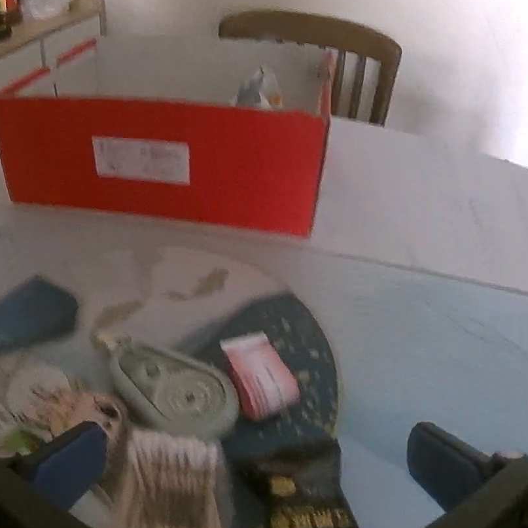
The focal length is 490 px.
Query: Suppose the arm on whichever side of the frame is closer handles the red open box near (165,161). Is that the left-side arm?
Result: Yes.
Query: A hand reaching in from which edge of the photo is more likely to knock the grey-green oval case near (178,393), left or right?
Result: Left.
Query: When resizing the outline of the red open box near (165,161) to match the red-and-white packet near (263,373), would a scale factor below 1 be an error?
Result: No.
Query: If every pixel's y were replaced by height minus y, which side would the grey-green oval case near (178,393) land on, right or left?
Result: Left.
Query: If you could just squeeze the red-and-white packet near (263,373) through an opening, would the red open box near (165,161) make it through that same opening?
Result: No.
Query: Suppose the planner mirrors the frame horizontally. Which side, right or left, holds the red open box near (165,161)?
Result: Right.
